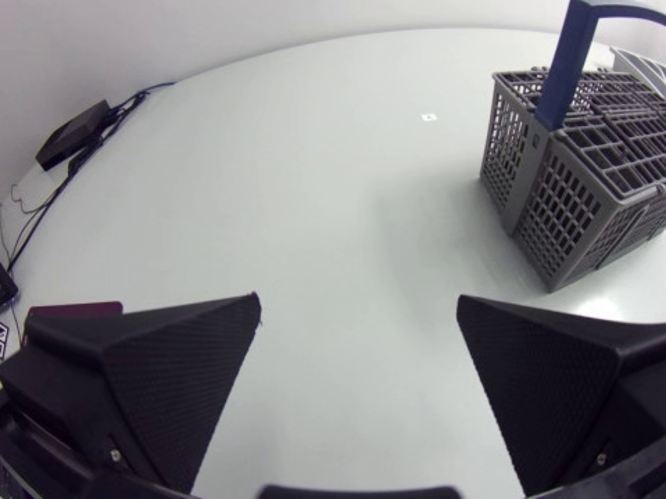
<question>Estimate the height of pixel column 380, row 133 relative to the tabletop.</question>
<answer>0.0 centimetres</answer>
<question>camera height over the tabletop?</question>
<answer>22.8 centimetres</answer>
